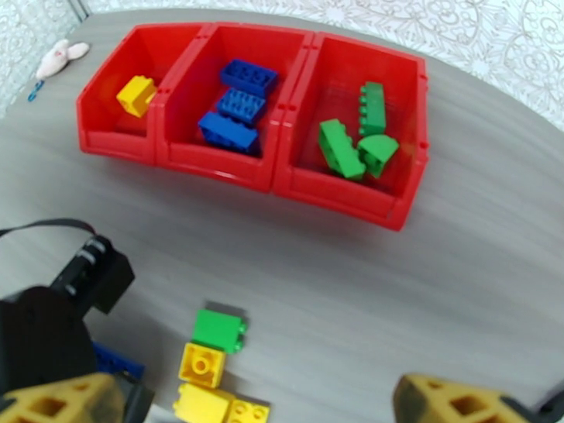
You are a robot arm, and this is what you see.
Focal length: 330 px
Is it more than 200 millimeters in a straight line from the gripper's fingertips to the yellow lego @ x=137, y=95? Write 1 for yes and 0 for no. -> 1
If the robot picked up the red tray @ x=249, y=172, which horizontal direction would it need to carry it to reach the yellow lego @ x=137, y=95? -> left
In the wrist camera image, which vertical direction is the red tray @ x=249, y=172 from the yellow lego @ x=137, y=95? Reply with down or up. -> down
